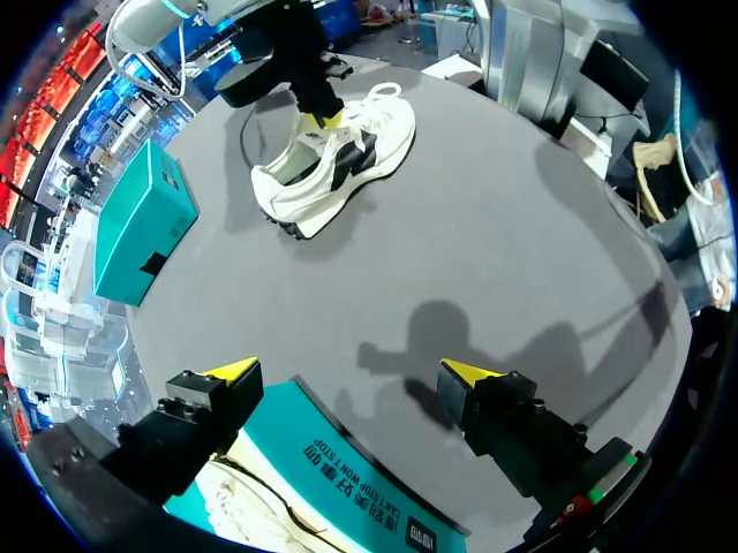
**Tell me which of pixel (548, 192) and pixel (456, 85) is more distant from the lens. Tell me briefly.**
Looks like pixel (456, 85).

**From the camera, how far is pixel (560, 274)? Answer in a sentence.**
The depth is 0.253m.

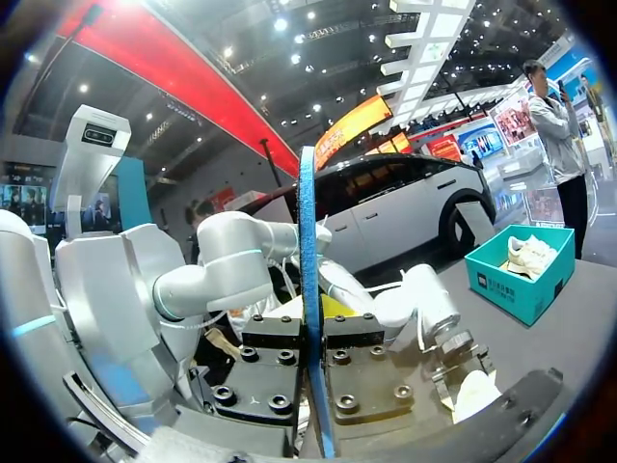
**Tell me which of pixel (224, 102) and pixel (376, 163) is more distant from the lens. Tell me briefly.**
Looks like pixel (224, 102).

**From the camera, how far is pixel (333, 221)? Answer in a sentence.**
The depth is 2.611m.

